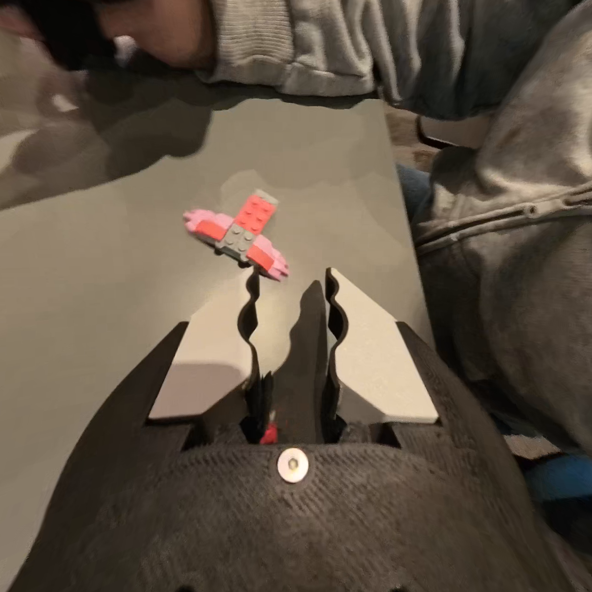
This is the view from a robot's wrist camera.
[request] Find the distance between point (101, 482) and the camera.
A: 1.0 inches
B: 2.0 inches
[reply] B
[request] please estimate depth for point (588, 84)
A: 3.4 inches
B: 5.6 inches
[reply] B
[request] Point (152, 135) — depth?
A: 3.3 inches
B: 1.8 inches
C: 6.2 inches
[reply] C
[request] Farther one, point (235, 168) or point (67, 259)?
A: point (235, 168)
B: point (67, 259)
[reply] A
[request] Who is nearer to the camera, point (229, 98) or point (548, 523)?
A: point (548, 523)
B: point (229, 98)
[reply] B
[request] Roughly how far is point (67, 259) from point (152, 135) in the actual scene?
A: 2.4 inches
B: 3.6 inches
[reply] B
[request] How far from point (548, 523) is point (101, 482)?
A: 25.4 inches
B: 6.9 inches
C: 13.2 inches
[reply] C
